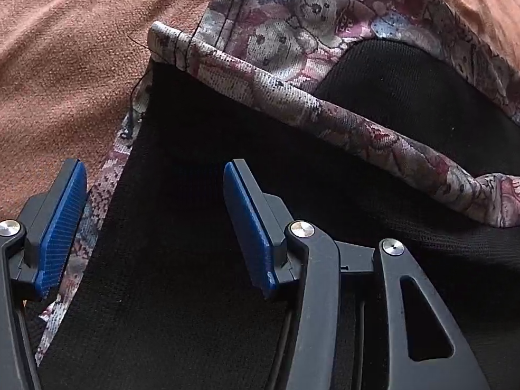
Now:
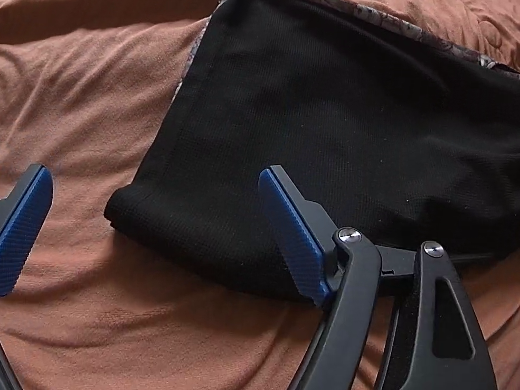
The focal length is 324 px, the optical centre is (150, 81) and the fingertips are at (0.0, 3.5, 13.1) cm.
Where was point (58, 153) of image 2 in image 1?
out of view
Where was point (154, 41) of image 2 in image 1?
[103, 4]
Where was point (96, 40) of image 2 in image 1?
out of view
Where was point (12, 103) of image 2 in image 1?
out of view
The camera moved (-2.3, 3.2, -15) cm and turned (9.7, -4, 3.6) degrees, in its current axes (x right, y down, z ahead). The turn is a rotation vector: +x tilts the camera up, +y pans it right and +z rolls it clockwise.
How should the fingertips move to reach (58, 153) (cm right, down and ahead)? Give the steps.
Same point in image 1: out of view, so can't triangulate
Estimated depth ≈ 30.2 cm
Right of the camera ≈ -8.9 cm
Down from the camera ≈ 7.0 cm
Offset = (right, down, depth) - fingertips = (-8.9, 7.0, 30.2) - (0.0, 3.5, 13.1) = (-8.9, 3.5, 17.1) cm
If I closed now, would that point be between the fingertips? no
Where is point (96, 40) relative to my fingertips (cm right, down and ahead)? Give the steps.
Same point in image 1: out of view, so can't triangulate
Estimated depth ≈ 37.5 cm
Right of the camera = (x - centre x) * depth / focal length = (96 - 150) * 37.5 / 324 = -6.2 cm
Down from the camera = (y - centre y) * depth / focal length = (40 - 81) * 37.5 / 324 = -4.7 cm
Offset = (right, down, depth) - fingertips = (-6.2, -4.7, 37.5) - (0.0, 3.5, 13.1) = (-6.2, -8.2, 24.4) cm
If I closed now, would that point be between the fingertips? no
